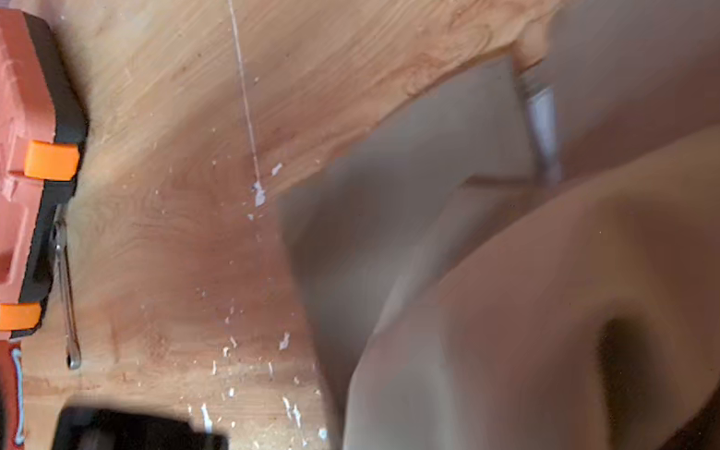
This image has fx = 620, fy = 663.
Tell me the distance from the camera to the spot at 482,50.
A. 42.2 centimetres
B. 23.1 centimetres
B.
How much deeper does the spot at 110,74 sit in the image than the spot at 695,36?
A. 61.6 centimetres
B. 38.5 centimetres
C. 98.6 centimetres
D. 157.8 centimetres
B.
closer one? the spot at 17,219 / the spot at 192,123
A. the spot at 192,123
B. the spot at 17,219
A.
If you measured straight from the spot at 695,36 to the spot at 482,50 with a ruler, what would you get?
A. 8.0 centimetres
B. 4.6 centimetres
A.
Using depth, how far is the spot at 386,105 from the spot at 192,123?
A. 2.5 centimetres
B. 19.3 centimetres
C. 4.9 centimetres
D. 9.8 centimetres
B.
is the camera less than 100 centimetres away from the spot at 171,60
A. No
B. Yes
B.
Let me know the depth of the spot at 386,105.
A. 27.3 centimetres
B. 54.7 centimetres
A.
I'd like to know the distance between the spot at 171,60 and the spot at 110,74.
A. 27.3 centimetres
B. 13.0 centimetres
C. 120.2 centimetres
D. 57.3 centimetres
B.
